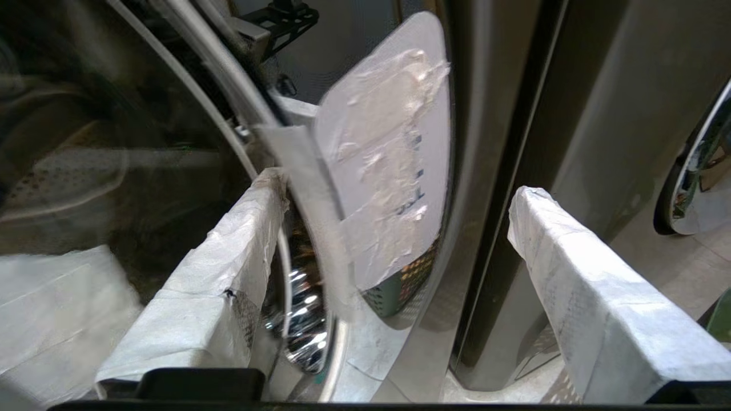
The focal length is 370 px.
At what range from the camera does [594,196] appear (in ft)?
0.934

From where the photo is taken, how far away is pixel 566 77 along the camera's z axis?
19.5 centimetres

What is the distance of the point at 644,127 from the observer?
244 millimetres

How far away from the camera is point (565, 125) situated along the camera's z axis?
8.50 inches

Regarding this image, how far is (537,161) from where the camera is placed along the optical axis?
236mm

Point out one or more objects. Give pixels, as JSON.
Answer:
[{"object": "taped white tag", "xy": [389, 154]}]

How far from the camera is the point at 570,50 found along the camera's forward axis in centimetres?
18.4

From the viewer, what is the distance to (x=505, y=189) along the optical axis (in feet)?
0.827
